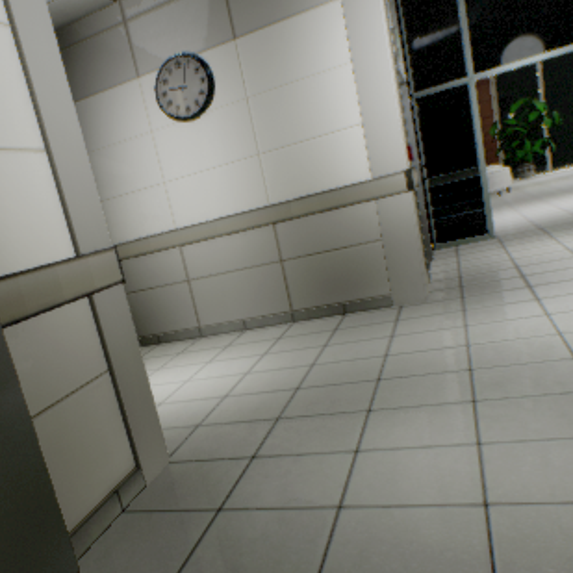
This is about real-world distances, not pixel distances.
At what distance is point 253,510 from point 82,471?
73 cm

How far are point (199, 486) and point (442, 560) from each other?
118 cm

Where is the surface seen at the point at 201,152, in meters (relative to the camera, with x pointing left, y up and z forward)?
(0.86, 1.25, 5.85)

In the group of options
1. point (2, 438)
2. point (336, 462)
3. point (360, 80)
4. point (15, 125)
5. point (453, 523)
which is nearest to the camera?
point (2, 438)

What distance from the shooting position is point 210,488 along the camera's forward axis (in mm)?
2587

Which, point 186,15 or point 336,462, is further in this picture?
point 186,15

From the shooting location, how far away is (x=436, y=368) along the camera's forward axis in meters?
3.70

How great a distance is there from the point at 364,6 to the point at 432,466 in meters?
4.11

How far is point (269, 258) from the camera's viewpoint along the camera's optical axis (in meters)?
5.89

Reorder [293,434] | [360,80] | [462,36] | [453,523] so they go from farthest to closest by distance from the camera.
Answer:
[462,36] → [360,80] → [293,434] → [453,523]

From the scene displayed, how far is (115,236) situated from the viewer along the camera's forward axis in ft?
20.4

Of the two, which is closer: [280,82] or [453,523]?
[453,523]

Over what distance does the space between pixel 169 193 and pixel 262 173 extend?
3.17ft

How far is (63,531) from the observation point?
2.01 metres

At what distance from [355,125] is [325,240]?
39.3 inches

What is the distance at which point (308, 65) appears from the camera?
5.52 metres

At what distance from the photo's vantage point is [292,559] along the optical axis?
1950 millimetres

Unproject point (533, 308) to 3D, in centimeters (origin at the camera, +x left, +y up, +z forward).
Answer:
(-170, -20, 462)

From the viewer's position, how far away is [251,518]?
7.43ft

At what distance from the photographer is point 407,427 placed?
2.90m

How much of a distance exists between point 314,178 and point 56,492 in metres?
4.10

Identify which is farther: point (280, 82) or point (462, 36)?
point (462, 36)

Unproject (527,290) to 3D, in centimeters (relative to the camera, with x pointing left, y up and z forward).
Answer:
(-188, -8, 524)
